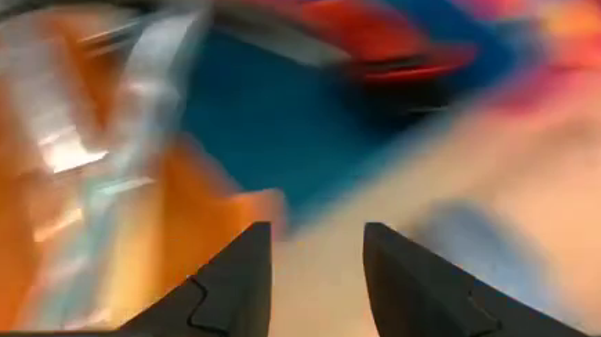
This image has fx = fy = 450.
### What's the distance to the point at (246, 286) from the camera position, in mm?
72 mm

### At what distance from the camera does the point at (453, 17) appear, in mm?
388 mm

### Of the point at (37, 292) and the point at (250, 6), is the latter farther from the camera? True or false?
True

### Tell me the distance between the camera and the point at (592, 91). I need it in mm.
400 mm

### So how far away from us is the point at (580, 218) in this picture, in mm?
334 mm

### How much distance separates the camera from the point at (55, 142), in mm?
252 mm

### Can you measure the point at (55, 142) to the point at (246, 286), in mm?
226 mm

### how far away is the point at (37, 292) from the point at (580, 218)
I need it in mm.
364 mm

